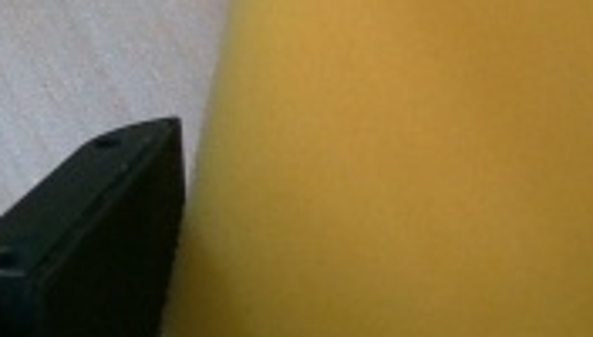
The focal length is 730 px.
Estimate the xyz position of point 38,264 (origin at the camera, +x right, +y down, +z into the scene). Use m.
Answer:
(-0.022, 0.008, 0.066)

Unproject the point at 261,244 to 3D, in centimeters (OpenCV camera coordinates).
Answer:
(-0.4, 0.8, 8.5)

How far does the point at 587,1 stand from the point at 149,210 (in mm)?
56

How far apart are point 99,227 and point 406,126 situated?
3.4cm

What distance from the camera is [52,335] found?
0.221ft

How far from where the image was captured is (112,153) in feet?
0.282

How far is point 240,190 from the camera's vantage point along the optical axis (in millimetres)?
86

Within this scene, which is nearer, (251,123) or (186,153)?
(251,123)

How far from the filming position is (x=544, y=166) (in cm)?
8.0

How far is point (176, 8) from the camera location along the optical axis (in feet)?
0.397

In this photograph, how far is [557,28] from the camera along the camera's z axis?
0.081 m

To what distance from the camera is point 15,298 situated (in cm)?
6.5

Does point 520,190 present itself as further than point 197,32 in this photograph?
No

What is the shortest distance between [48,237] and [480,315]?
1.74 inches

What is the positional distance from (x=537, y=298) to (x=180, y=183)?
44mm

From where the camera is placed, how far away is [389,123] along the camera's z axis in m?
0.084

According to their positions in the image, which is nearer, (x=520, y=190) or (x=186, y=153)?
(x=520, y=190)

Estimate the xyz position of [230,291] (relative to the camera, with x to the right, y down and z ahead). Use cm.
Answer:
(-0.7, 1.4, 8.5)

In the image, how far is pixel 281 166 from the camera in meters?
0.086

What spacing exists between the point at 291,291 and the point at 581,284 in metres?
0.032
